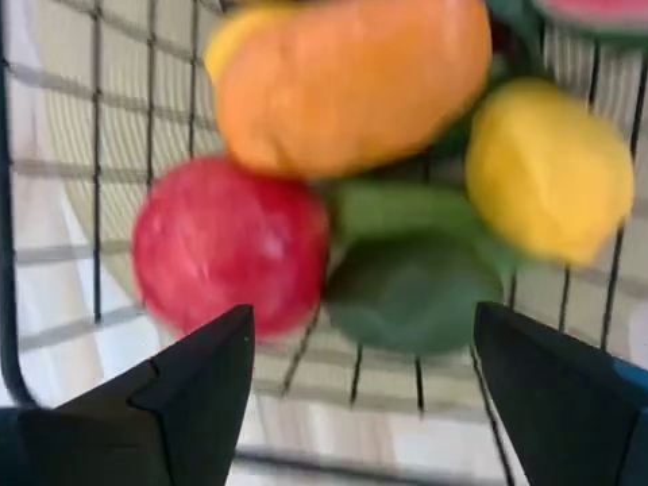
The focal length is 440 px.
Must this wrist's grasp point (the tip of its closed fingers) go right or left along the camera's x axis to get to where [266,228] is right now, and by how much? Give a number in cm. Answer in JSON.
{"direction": "left", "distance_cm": 3.0}

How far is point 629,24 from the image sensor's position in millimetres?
128

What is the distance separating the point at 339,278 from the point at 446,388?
0.380 feet

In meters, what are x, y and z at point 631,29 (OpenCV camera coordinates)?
(0.091, -0.063, 0.128)

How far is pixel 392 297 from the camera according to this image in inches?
6.38

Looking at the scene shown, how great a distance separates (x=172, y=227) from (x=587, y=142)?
0.15m

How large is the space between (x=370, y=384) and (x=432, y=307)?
4.35 inches

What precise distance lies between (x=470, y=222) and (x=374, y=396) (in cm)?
12.4

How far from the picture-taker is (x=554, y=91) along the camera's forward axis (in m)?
0.16

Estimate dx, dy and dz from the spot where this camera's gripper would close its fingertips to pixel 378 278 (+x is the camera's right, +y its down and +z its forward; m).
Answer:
(0.011, -0.007, 0.056)

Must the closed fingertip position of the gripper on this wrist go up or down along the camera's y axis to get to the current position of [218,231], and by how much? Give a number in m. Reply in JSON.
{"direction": "up", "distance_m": 0.024}

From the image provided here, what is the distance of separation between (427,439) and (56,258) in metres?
0.25

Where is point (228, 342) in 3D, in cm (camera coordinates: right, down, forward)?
(-1.8, 1.9, 8.4)

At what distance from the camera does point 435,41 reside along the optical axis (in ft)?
0.41

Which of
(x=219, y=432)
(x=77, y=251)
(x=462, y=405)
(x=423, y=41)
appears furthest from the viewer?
(x=77, y=251)

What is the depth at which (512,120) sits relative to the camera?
0.15 metres

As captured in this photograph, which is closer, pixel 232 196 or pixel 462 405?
pixel 232 196

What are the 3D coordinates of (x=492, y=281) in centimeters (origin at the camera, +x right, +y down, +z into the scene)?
(6.3, 1.5, 16.4)

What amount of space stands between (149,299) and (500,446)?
206 mm

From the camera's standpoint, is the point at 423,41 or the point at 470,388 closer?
the point at 423,41

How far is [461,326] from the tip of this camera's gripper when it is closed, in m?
0.07

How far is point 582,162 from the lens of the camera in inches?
5.76

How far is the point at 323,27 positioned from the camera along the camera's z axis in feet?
0.41

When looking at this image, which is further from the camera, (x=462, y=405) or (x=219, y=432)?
(x=462, y=405)

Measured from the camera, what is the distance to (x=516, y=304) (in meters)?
0.23

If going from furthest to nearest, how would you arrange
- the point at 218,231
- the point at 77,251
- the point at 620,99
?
the point at 77,251 → the point at 620,99 → the point at 218,231

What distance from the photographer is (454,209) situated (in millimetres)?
185
